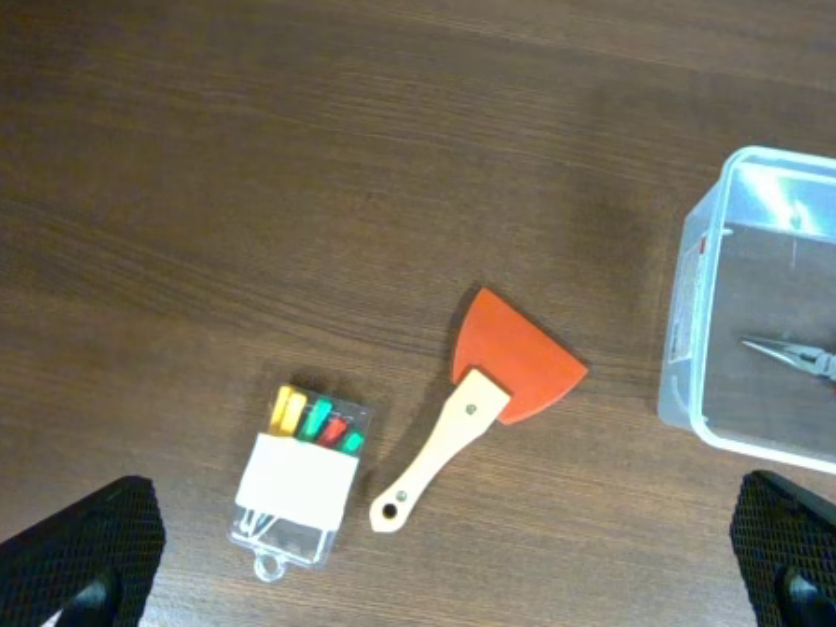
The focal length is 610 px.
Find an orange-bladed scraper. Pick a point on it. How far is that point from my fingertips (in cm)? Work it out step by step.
Where the fingertips would meet: pixel (445, 506), depth ≈ 9.5 cm
Orange-bladed scraper: pixel (514, 374), depth ≈ 43.5 cm
Ahead = object depth - fingertip depth = 43.5 - 9.5 = 34.0 cm
Right of the fingertips ≈ 4.6 cm
Down from the fingertips ≈ 2.5 cm
Distance = sqrt(ahead^2 + right^2 + down^2) = sqrt(34.0^2 + 4.6^2 + 2.5^2) = 34.4 cm
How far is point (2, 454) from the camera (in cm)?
43.7
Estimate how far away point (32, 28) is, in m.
0.509
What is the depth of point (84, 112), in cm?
49.2
